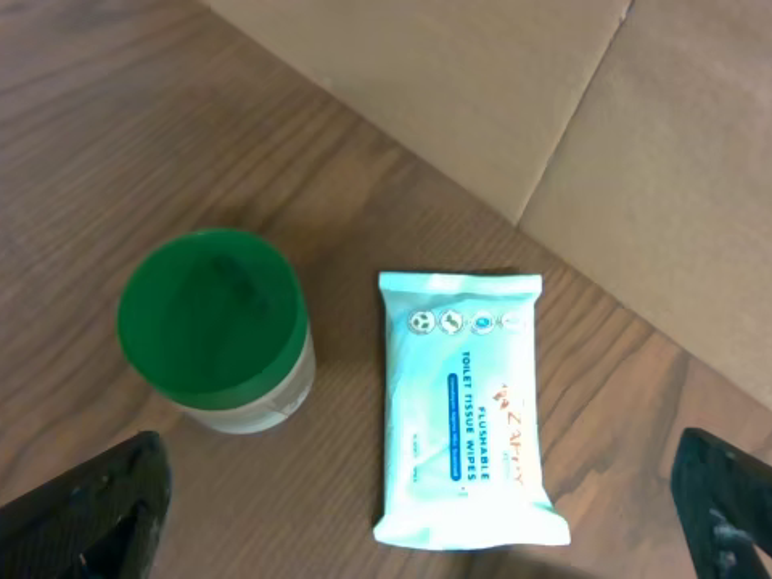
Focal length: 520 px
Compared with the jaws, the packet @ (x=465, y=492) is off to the right.
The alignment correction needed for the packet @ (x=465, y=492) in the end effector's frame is 0.023 m right and 0.109 m down.
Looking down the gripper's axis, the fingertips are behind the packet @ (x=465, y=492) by 0.101 m.
